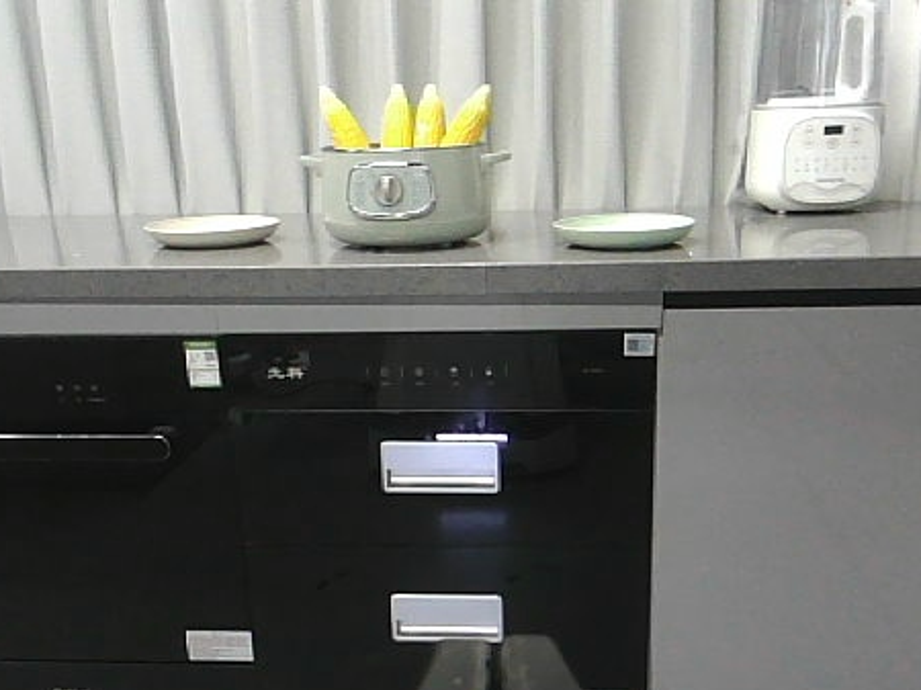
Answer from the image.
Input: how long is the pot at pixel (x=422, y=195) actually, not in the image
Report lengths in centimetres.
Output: At full length, the pot at pixel (x=422, y=195) measures close to 22.9 cm.
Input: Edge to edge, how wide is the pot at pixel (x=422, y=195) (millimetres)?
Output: The true width of the pot at pixel (x=422, y=195) is 122 mm.
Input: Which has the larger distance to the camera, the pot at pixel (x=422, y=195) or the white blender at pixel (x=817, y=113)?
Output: As for the pot at pixel (x=422, y=195) and the white blender at pixel (x=817, y=113), the farther away is the white blender.
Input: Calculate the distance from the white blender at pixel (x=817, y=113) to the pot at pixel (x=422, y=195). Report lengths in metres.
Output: Measured in 3D, the distance from the white blender at pixel (x=817, y=113) to the pot at pixel (x=422, y=195) is 0.663 m.
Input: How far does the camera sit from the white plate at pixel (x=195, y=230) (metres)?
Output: Measured from the camera, the white plate at pixel (x=195, y=230) is 1.482 m away.
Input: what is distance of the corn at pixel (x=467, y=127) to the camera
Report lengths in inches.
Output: The estimated depth of the corn at pixel (x=467, y=127) from the camera is 56.3 in.
